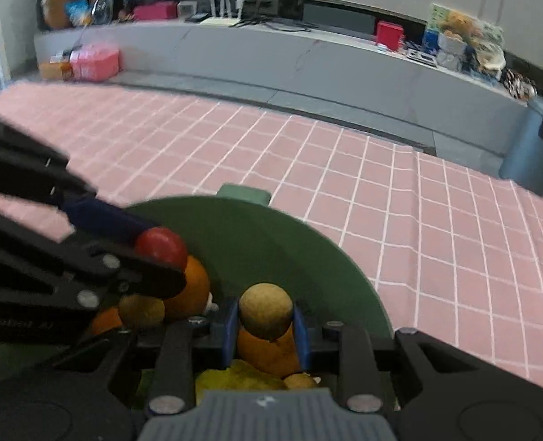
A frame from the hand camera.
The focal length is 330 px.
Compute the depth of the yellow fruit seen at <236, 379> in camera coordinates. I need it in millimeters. 145 mm, roughly.
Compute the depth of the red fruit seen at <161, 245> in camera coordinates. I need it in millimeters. 160 mm, roughly.
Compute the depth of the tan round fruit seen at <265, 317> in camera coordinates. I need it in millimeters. 137 mm, roughly.
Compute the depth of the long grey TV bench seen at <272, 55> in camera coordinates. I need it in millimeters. 1536 mm, roughly.
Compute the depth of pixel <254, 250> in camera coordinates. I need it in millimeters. 211 mm, roughly.
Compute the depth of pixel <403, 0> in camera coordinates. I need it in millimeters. 1337 mm, roughly.
